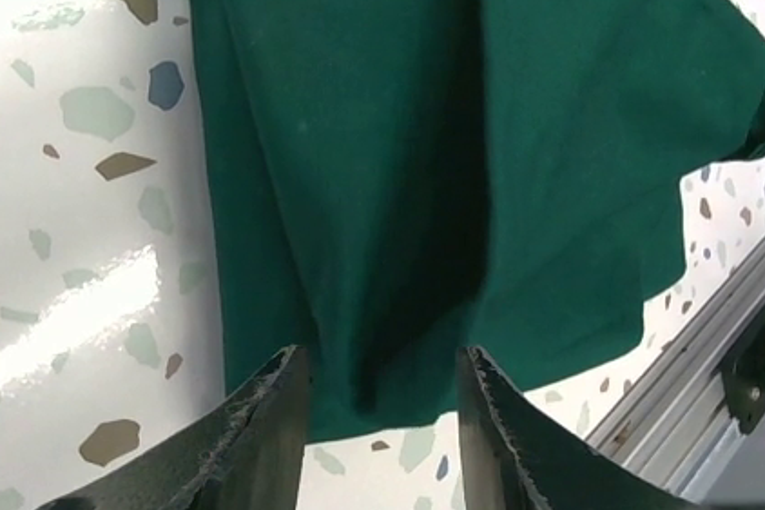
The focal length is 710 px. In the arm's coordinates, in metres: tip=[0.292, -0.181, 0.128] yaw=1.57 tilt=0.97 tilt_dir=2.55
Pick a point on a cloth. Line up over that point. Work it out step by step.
Cloth: pixel (461, 104)
Spot straight below the gripper: (173, 285)
Offset right in the picture ≈ 0.071 m
Offset up in the picture ≈ 0.060 m
Picture right, in the arm's axes = (cos(yaw), sin(yaw)) = (cos(1.57), sin(1.57)) = (0.001, 1.000)
Picture up, in the arm's axes = (-sin(yaw), cos(yaw)) = (-1.000, 0.001)
Move = offset right × picture right + offset up × picture up = 0.071 × (0.001, 1.000) + 0.060 × (-1.000, 0.001) = (-0.060, 0.071) m
Target = tip + move = (0.292, -0.181) + (-0.060, 0.071) = (0.232, -0.110) m
Distance to move = √((-0.060)² + 0.071²) = 0.093 m
Lined up already (within 0.02 m)? 0.093 ≥ 0.02, so no
